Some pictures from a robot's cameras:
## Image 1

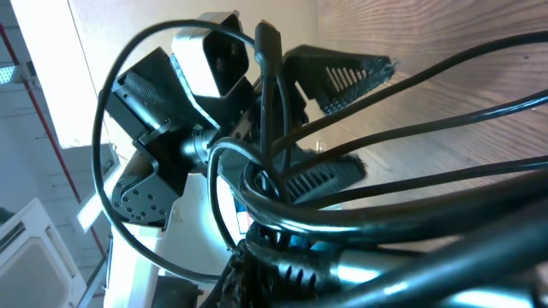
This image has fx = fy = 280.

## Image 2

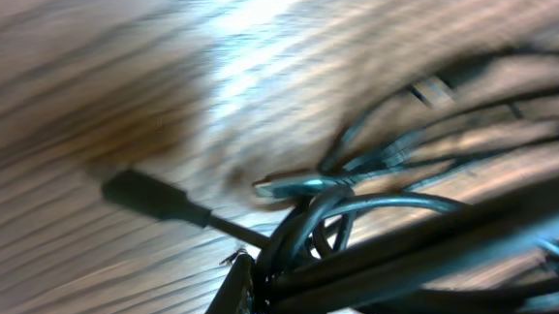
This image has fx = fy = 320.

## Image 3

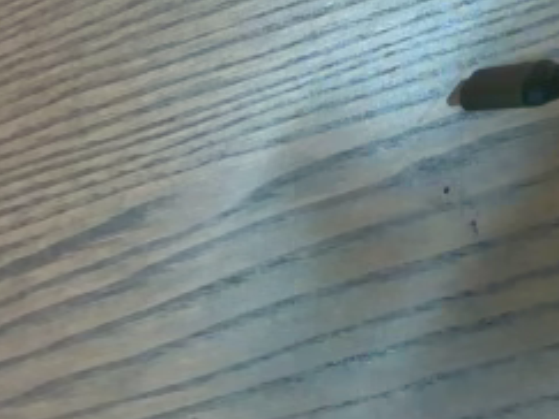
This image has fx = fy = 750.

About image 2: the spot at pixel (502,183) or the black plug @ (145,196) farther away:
spot at pixel (502,183)
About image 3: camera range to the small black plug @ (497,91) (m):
0.18
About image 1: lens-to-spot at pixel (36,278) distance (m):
2.37
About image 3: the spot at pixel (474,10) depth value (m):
0.18
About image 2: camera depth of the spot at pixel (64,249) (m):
0.12
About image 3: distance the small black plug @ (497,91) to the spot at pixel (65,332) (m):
0.14
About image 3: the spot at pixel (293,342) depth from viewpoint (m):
0.20
